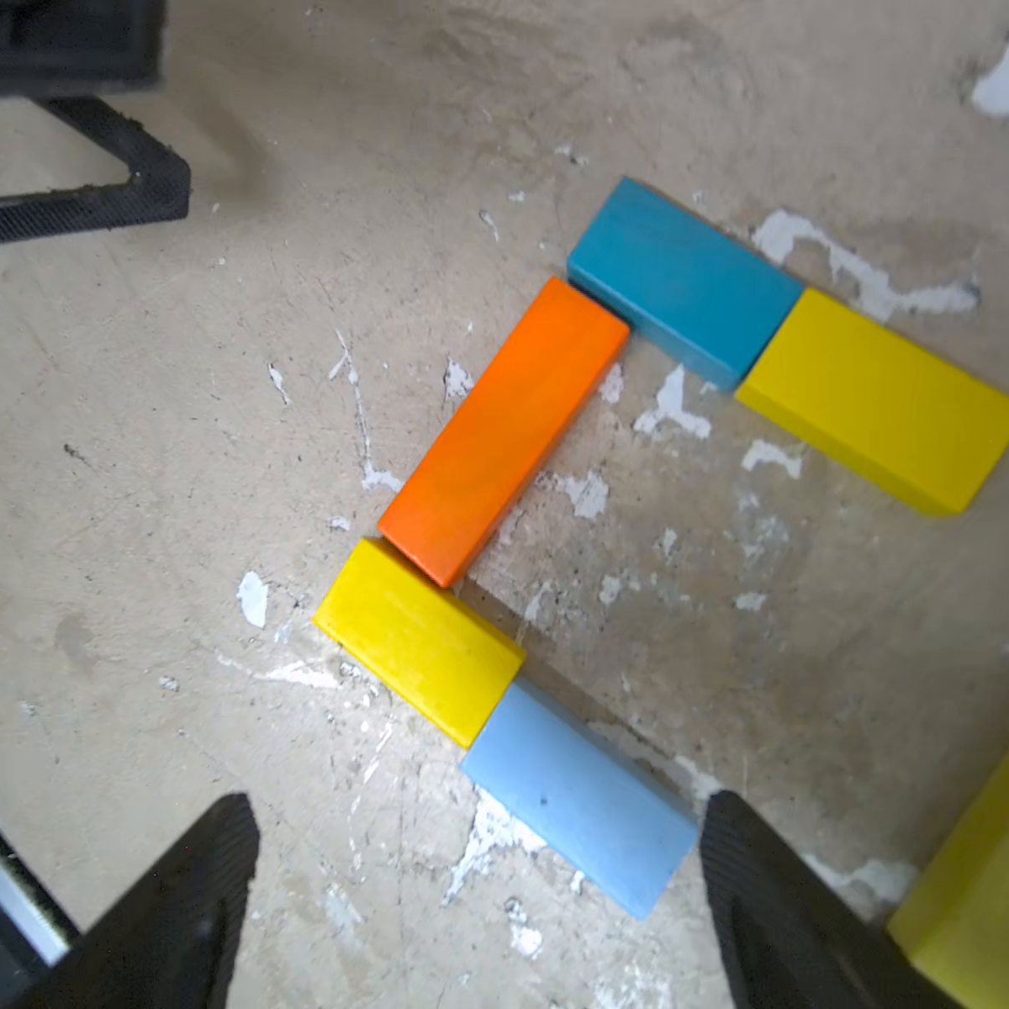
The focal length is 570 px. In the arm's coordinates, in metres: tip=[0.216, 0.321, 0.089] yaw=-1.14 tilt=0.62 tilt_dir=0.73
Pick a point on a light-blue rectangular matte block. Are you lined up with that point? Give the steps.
Light-blue rectangular matte block: pixel (578, 795)
Where the gripper would land if it went straight down: (524, 727)
Gap right in the picture ≈ 0.015 m
Gap up in the picture ≈ -0.016 m
Picture right, in the arm's axes = (cos(yaw), sin(yaw)) = (cos(-1.14), sin(-1.14)) = (0.418, -0.909)
Picture up, in the arm's axes = (-sin(yaw), cos(yaw)) = (0.909, 0.418)
Move = gap right × picture right + gap up × picture up = 0.015 × (0.418, -0.909) + (-0.016) × (0.909, 0.418) = (-0.008, -0.020) m
Goal = tip + move = (0.216, 0.321) + (-0.008, -0.020) = (0.208, 0.301) m
Length of the move = √((-0.008)² + (-0.020)²) = 0.022 m
Lined up (within 0.02 m)? 0.022 ≥ 0.02, so no
